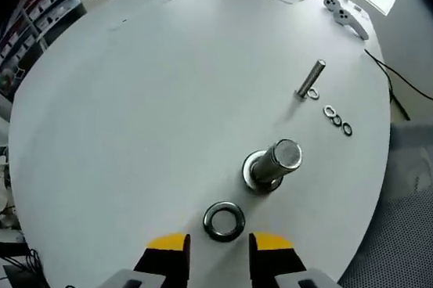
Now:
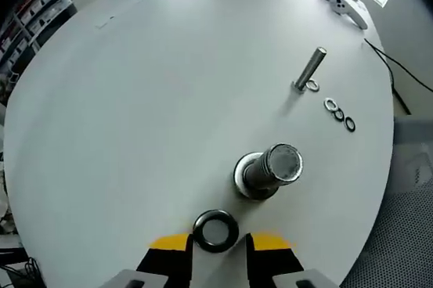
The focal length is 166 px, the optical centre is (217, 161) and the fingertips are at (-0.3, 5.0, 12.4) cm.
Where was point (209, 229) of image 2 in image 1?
[218, 220]
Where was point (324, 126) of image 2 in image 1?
[323, 131]
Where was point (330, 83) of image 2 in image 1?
[330, 91]
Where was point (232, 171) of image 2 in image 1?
[241, 168]
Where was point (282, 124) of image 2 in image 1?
[284, 128]
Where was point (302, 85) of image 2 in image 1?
[304, 93]
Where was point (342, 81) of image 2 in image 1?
[341, 89]
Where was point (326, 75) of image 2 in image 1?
[326, 84]
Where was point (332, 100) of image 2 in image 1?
[331, 107]
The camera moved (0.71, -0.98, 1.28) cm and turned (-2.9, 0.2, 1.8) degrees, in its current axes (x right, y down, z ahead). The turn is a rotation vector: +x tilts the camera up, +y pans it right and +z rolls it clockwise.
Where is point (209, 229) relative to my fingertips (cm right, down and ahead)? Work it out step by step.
Same point in image 1: (218, 220)
Lens distortion: small
Without the rotation = (218, 220) rotated by (2.9, -0.2, -1.8) degrees = (219, 211)
Parallax in y = 211 − 229 = -18 px
Pixels from centre = 211 − 161 = 50 px
Depth = (focal length × move down − pixels from centre × move ahead) ÷ parallax = (166 × (-0.98) − 50 × 1.28) ÷ (-18) = (-162.68 − 64) ÷ (-18) = -226.68 ÷ (-18) = 12.6 cm
Right of the camera ≈ -0.6 cm
Down from the camera ≈ 5.5 cm
From the fingertips = (right, down, depth) − fingertips = (-0.6, 5.5, 12.6) − (-0.3, 5.0, 12.4) = (-0.3, 0.5, 0.2) cm
Between the fingers? yes
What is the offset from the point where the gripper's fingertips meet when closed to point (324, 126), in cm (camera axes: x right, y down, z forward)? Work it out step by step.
Same point in image 1: (323, 131)
Lens distortion: too large to triangulate
Depth by eye ≈ 14.3 cm
Right of the camera ≈ 11.1 cm
Down from the camera ≈ -3.6 cm
From the fingertips = (right, down, depth) − fingertips = (11.1, -3.6, 14.3) − (-0.3, 5.0, 12.4) = (11.4, -8.6, 1.9) cm
Between the fingers? no
